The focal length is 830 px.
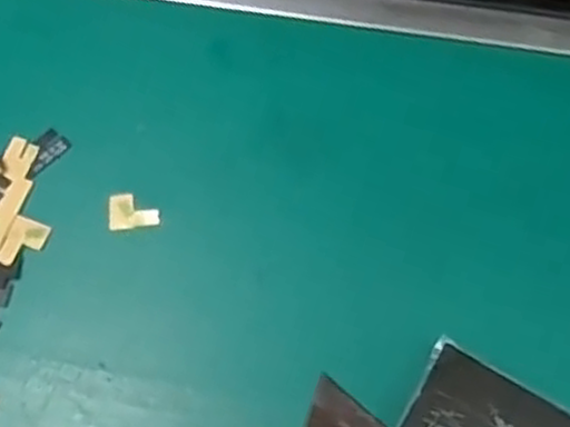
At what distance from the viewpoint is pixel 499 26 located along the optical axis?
1.043ft

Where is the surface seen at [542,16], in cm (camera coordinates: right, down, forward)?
(10.0, -7.7, 31.9)

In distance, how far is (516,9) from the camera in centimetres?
32.2

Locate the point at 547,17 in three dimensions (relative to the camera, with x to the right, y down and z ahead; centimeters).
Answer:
(10.1, -7.6, 31.7)

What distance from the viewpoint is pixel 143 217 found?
299mm

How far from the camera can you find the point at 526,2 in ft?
1.059

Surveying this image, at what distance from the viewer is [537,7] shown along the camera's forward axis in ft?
1.054

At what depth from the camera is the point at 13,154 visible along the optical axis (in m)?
0.313

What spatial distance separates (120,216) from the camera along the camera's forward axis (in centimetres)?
30.2

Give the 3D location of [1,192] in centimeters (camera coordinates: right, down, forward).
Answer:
(-10.3, -0.8, 30.6)

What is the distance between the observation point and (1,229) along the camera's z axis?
0.984 ft

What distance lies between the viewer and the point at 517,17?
1.048 ft
